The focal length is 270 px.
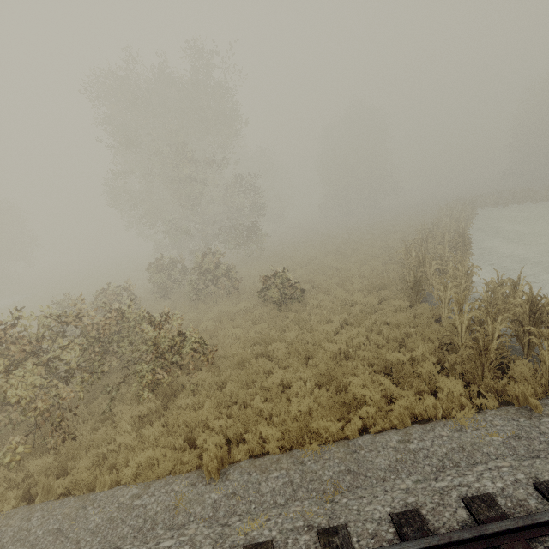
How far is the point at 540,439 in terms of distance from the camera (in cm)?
464

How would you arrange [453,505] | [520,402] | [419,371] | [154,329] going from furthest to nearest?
[154,329] > [419,371] > [520,402] > [453,505]

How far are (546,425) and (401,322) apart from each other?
173 inches

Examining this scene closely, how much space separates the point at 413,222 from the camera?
2981 cm

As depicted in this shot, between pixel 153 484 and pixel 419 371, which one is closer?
pixel 153 484

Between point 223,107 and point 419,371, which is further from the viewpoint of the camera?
point 223,107

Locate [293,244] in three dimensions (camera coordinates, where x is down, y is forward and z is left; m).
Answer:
(-3.55, 32.03, -2.25)

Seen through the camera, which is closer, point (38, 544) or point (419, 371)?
point (38, 544)

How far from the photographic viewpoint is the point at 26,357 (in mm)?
7020

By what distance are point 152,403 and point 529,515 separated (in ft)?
25.0

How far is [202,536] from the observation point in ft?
13.2

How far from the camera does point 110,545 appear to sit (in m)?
4.20

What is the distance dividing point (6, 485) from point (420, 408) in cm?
890

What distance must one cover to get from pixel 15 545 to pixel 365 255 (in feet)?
61.0

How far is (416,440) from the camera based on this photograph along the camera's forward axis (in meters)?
5.05

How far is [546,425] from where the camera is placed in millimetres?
4859

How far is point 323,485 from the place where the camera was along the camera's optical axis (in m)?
4.56

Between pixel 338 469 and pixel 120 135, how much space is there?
23366mm

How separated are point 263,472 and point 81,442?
5.04 meters

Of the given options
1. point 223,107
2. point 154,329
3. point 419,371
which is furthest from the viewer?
point 223,107
